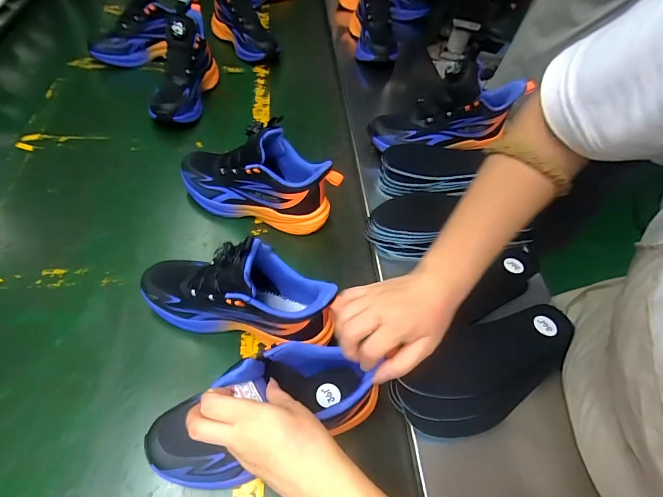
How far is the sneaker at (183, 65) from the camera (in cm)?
65.9
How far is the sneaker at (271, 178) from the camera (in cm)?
52.5
